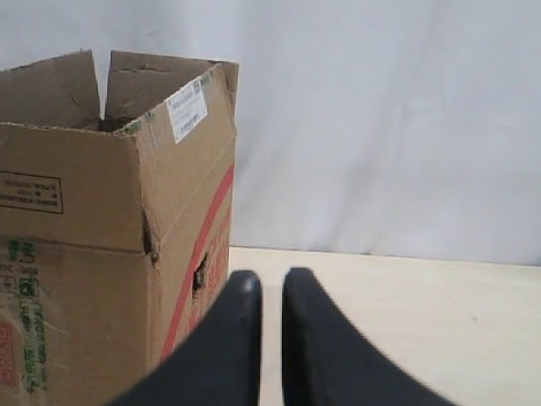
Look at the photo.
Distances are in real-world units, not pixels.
distance pixel (53, 274) and pixel (218, 265)
=> 0.200 m.
distance pixel (274, 129) and pixel (147, 94)
=> 0.172 m.
distance pixel (433, 226) and pixel (249, 263)
=> 0.226 m.
At what distance from the camera does pixel (65, 194) appear?
=> 0.243 m.
How far does pixel (218, 265) lie from the point of view of this shot?
=> 0.453 m.
